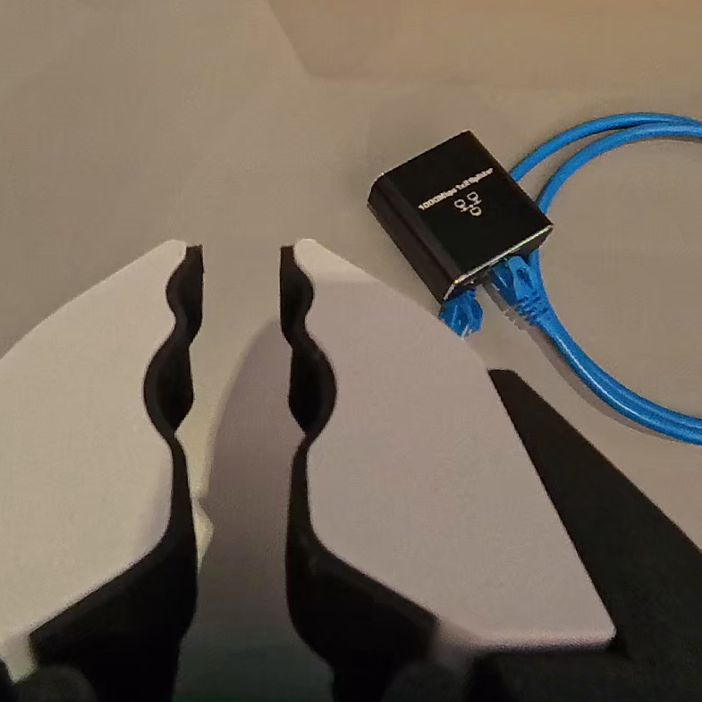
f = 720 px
What's the difference between how far the small black switch seen at (460, 208) is and how far the spot at pixel (510, 604) is from the camera? [inches]
9.0 inches

Relative to the camera, is the spot at pixel (480, 248) nearer than the spot at pixel (382, 36)?
yes

Estimate how far from the lens the spot at pixel (237, 77) is. [inches]
13.1 inches

How far away does the bare grey worktop seen at (42, 82) sit from the point where this was shot? [inches]
12.5 inches

At what distance from the camera does the spot at pixel (254, 184) appear? [inches]
12.7 inches

If I drew a straight line from the small black switch seen at (460, 208) to the bare grey worktop seen at (42, 82), how long would it be? [inches]
8.1 inches

Measure the spot at pixel (382, 36) to the spot at pixel (237, 77), straight line. [inches]
2.9 inches

